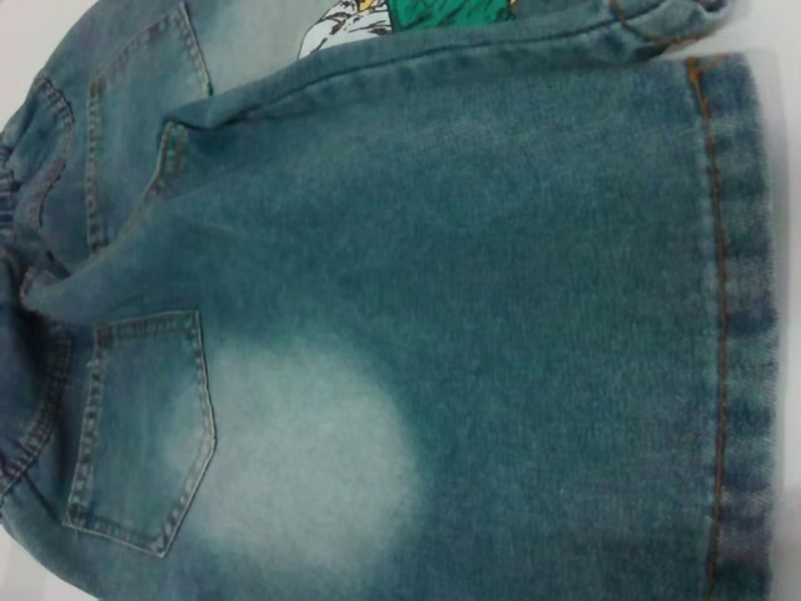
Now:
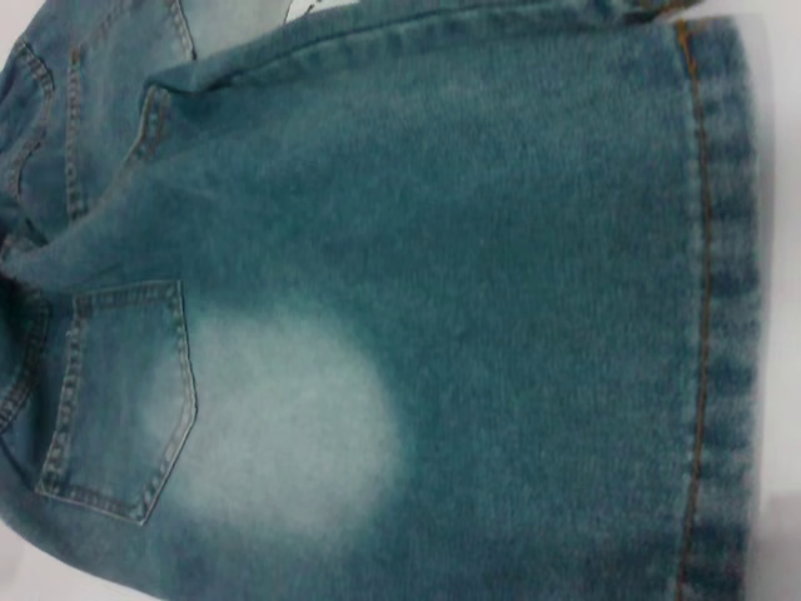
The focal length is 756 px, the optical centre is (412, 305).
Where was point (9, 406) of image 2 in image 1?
[34, 441]
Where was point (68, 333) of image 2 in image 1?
[89, 364]
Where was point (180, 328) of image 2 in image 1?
[199, 359]
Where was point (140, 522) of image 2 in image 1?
[161, 554]
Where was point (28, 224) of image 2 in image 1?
[49, 257]
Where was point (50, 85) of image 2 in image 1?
[70, 118]
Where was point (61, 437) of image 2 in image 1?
[84, 469]
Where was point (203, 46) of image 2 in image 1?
[219, 79]
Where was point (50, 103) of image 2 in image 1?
[70, 135]
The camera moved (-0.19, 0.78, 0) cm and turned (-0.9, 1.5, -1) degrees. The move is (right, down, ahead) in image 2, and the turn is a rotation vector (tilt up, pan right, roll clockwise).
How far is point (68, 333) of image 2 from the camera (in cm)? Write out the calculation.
In image 1: (89, 364)
Lens distortion: small
Without the rotation = (89, 364) rotated by (0.9, -1.5, 1) degrees = (65, 347)
Shift in y = 347 - 333 = 14 px
Pixels from centre = 347 - 305 = 42 px
Depth = (focal length * move down - pixels from centre * move ahead) / shift = (756 * 0.78 - 42 * 0) / 14 = (589.68 - 0) / 14 = 589.68 / 14 = 42.1 cm
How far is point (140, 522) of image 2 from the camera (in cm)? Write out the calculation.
In image 1: (161, 554)
Lens distortion: small
Without the rotation = (161, 554) rotated by (0.9, -1.5, 1) degrees = (136, 539)
Shift in y = 539 - 522 = 17 px
Pixels from centre = 539 - 305 = 234 px
Depth = (focal length * move down - pixels from centre * move ahead) / shift = (756 * 0.78 - 234 * 0) / 17 = (589.68 - 0) / 17 = 589.68 / 17 = 34.7 cm
